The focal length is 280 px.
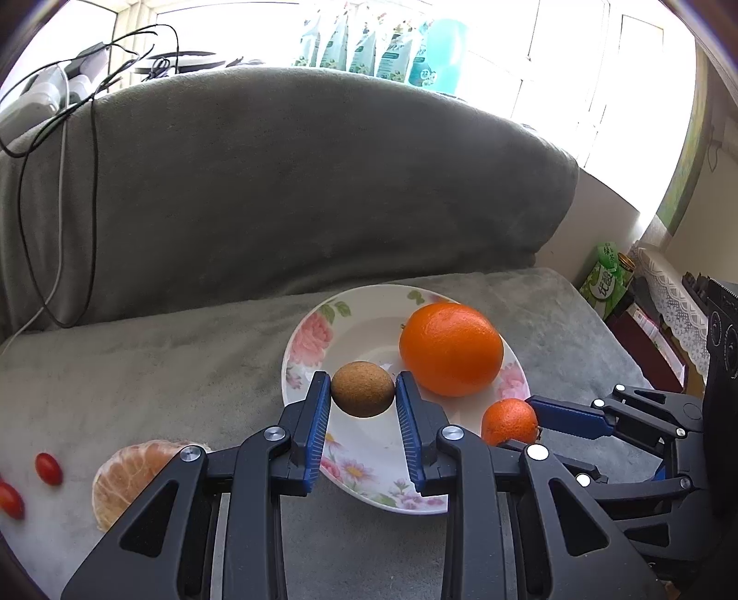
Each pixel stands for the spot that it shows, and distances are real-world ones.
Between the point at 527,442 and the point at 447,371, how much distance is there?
70 mm

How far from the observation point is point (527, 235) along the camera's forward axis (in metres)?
0.36

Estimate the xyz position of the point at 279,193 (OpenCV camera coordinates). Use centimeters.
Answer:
(-6.7, -9.1, 20.7)

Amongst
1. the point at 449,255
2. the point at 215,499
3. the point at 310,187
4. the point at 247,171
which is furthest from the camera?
the point at 449,255

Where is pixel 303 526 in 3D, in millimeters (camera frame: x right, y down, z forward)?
(-34, 126, 125)

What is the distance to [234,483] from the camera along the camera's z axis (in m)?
0.06

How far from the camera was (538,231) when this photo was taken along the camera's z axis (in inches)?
14.18

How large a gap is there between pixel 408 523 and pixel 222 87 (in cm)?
30.4

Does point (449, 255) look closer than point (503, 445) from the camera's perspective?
No

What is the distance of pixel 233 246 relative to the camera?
22.3 centimetres

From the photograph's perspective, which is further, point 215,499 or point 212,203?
point 212,203

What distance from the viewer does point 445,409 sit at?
194mm

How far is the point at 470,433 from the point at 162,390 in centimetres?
20.0

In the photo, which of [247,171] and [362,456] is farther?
[247,171]

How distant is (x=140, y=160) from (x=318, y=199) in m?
0.15

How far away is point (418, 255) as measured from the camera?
0.31 m

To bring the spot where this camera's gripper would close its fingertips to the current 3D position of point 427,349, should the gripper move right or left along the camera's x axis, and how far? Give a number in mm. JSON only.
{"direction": "right", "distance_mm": 41}

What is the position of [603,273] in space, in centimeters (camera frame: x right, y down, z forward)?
(62.7, -8.6, 54.3)

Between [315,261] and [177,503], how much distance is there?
24.3cm

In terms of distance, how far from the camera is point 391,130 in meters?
0.20

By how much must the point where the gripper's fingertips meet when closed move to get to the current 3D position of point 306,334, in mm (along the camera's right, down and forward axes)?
(-39, -16, 61)

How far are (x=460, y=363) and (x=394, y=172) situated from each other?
171 millimetres

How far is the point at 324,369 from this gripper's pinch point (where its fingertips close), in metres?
0.07

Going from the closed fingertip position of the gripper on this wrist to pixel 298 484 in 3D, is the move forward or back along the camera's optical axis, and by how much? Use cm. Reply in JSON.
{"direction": "back", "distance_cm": 6.6}

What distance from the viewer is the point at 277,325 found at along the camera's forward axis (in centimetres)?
22.6

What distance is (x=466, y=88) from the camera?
906 mm

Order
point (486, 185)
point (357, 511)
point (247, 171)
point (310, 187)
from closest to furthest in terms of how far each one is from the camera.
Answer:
point (357, 511) < point (247, 171) < point (310, 187) < point (486, 185)
